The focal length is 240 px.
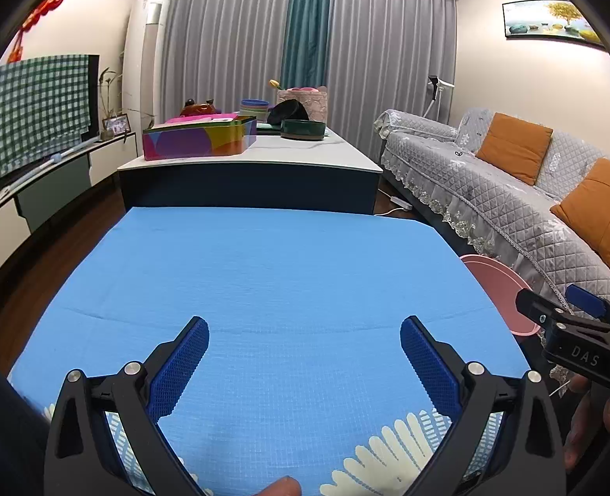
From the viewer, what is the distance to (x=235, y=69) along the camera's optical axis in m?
1.678

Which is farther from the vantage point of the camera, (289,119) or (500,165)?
(500,165)

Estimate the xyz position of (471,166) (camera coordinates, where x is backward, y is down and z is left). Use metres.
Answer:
(-0.809, -0.349, -0.710)

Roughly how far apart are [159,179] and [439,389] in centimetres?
54.7

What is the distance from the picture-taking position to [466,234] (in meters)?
0.790

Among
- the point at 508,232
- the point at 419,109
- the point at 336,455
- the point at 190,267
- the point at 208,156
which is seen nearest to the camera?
the point at 336,455

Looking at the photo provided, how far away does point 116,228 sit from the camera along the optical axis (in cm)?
37.6

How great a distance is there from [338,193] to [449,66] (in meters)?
2.529

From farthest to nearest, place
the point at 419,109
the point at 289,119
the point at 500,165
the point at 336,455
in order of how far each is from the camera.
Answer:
1. the point at 419,109
2. the point at 500,165
3. the point at 289,119
4. the point at 336,455

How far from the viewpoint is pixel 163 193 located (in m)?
0.447

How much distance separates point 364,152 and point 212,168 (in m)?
2.086

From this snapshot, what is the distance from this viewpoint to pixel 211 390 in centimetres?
17.6

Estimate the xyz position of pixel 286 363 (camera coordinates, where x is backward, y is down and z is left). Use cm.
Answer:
(-21.2, 11.0, 1.8)

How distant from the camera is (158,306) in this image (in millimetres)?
247

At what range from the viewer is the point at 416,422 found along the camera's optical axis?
0.520 ft

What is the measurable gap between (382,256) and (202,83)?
2.304 meters

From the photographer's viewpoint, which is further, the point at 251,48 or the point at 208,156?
the point at 251,48

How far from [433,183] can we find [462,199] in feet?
0.804

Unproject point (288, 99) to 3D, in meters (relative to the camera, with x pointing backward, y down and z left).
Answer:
(-0.841, -0.598, 0.066)

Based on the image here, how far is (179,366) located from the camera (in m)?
0.076

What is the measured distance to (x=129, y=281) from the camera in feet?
0.886

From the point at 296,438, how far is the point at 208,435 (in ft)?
0.238
